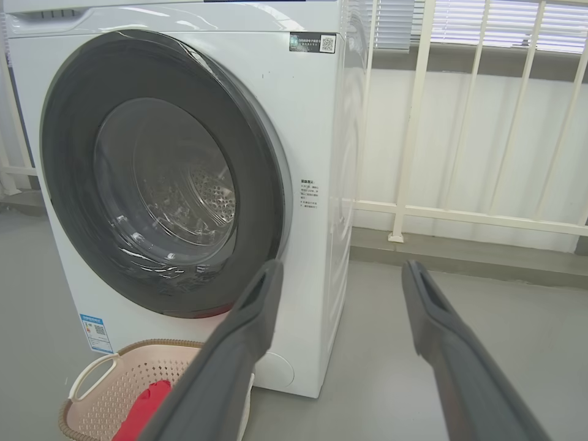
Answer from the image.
<question>Check: the point at <321, 424> nearer than 2000 mm to camera?</question>
<answer>Yes.</answer>
<question>Depth-wise, the point at <38, 149> or the point at <244, 152>: which comes first?</question>
<answer>point at <244, 152></answer>
<question>What's the camera's distance to the point at <414, 403> (millimeters)?</question>
<answer>652</answer>
<question>Need depth of the point at <87, 16> from the camera. Answer in millimeters.</question>
<answer>545</answer>
<question>What's the distance to the point at <206, 226> from the camera position (millimeters)?</question>
<answer>626</answer>
<question>Is the point at <198, 187> nearer than 1000 mm to the camera or not?</question>
<answer>Yes.</answer>
<question>Estimate the distance that separates the point at <198, 187> and the point at <244, 152>. Answer in millimeters.</question>
<answer>166</answer>
